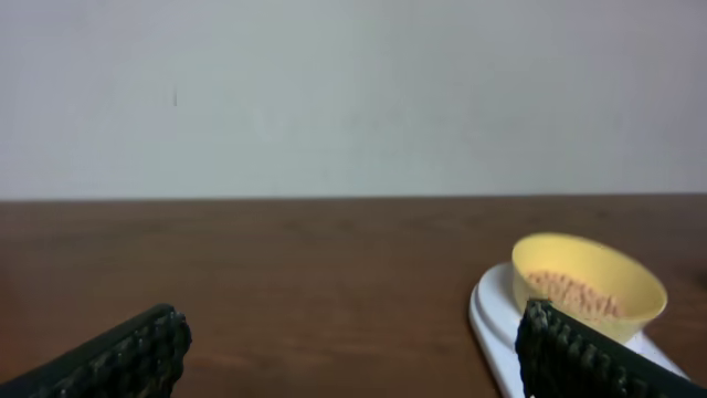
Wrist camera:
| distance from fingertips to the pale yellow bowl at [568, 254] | 0.34 meters |
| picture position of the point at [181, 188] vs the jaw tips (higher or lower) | higher |
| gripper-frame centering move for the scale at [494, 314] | right 0.13 meters, then down 0.17 meters |
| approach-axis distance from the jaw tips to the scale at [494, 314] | 0.18 meters |
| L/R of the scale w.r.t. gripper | right |
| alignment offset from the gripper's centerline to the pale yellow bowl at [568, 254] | right 0.22 meters, then down 0.14 meters |
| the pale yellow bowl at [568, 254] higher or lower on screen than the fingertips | higher |
